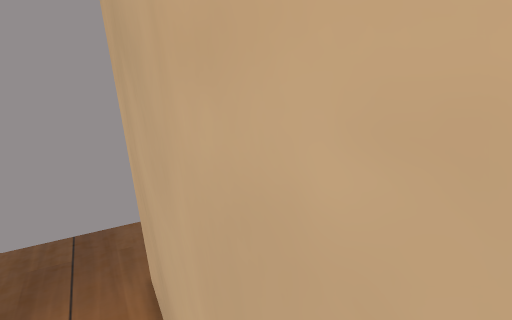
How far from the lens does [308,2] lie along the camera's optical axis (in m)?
0.12

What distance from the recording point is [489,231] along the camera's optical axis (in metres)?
0.08

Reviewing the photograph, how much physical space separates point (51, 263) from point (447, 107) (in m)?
1.46

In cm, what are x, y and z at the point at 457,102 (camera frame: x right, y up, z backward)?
(3.5, 1.0, -7.8)

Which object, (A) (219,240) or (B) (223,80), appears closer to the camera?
(B) (223,80)

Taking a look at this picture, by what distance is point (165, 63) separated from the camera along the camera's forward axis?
350 mm

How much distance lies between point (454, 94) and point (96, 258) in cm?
140.8

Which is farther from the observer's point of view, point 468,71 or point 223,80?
point 223,80

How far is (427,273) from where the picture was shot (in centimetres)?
9.5

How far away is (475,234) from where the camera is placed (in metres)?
0.08

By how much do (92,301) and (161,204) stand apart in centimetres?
67.8

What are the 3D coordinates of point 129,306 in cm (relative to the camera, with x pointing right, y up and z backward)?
(-30.3, -35.1, -108.2)

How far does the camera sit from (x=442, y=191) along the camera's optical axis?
8.6 cm

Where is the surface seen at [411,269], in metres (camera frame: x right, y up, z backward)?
(0.034, -0.024, -0.100)

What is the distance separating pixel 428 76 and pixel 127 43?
57.2 centimetres

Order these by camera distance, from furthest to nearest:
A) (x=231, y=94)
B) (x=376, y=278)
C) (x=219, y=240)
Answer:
1. (x=219, y=240)
2. (x=231, y=94)
3. (x=376, y=278)

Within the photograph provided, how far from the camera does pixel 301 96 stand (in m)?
0.14

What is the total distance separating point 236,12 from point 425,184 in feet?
0.37

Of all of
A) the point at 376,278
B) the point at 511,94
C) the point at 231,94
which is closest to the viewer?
the point at 511,94

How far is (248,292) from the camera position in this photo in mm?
241

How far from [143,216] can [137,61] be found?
530 millimetres

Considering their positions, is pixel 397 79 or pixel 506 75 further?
pixel 397 79

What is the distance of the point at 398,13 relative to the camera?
8.8cm
